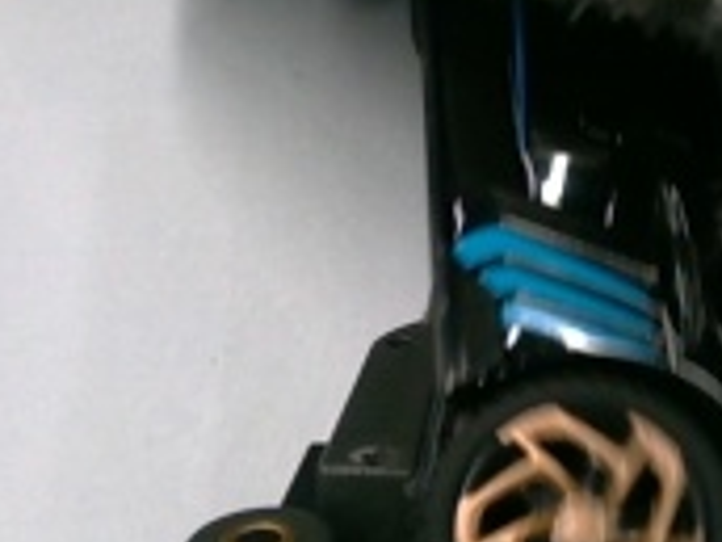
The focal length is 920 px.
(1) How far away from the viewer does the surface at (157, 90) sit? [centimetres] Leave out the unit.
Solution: 17.9
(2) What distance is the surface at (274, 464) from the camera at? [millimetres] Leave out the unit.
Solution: 137
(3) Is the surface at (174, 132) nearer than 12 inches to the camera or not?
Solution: yep
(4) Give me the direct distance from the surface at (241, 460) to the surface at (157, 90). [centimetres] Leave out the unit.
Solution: 7.6
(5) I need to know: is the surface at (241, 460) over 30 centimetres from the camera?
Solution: nope
